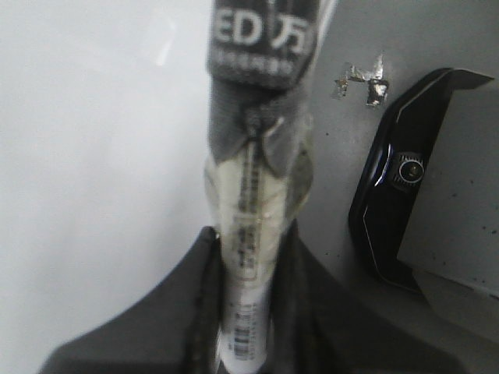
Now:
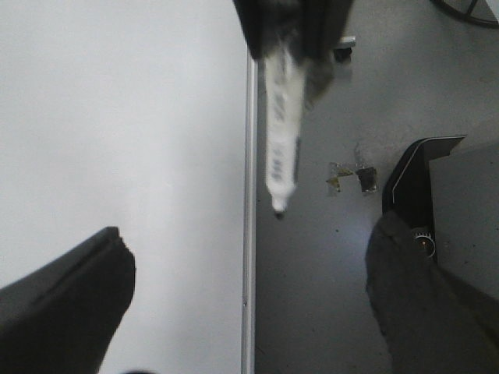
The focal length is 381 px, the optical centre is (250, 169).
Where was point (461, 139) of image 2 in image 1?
[490, 79]
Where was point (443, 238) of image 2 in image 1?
[436, 168]
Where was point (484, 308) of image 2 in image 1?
on the gripper
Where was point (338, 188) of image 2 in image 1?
[344, 91]
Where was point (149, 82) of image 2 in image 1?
out of view
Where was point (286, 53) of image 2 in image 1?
moved
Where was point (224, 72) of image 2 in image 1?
out of view
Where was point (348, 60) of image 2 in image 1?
out of view
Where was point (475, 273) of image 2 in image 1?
[461, 206]
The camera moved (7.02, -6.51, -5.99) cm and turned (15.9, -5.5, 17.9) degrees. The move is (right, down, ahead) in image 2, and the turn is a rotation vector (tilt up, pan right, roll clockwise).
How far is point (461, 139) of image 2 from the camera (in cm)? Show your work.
In image 1: (490, 79)
Lens distortion: small
Corrected for the turn = (490, 79) rotated by (-15.9, 5.5, -17.9) degrees = (505, 107)
Parallax in x = 505 - 461 = 44 px
Pixels from centre = 505 - 250 = 255 px
Depth = (focal length * move right - pixels from centre * move ahead) / parallax = (381 * 7.02 - 255 * (-5.99)) / 44 = (2674.62 - (-1527.45)) / 44 = 4202.07 / 44 = 95.5 cm
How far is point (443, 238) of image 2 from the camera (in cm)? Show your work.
In image 1: (436, 168)
Lens distortion: small
Corrected for the turn = (436, 168) rotated by (-15.9, 5.5, -17.9) degrees = (494, 209)
Parallax in x = 494 - 443 = 51 px
Pixels from centre = 494 - 250 = 244 px
Depth = (focal length * move right - pixels from centre * move ahead) / parallax = (381 * 7.02 - 244 * (-5.99)) / 51 = (2674.62 - (-1461.56)) / 51 = 4136.18 / 51 = 81.1 cm
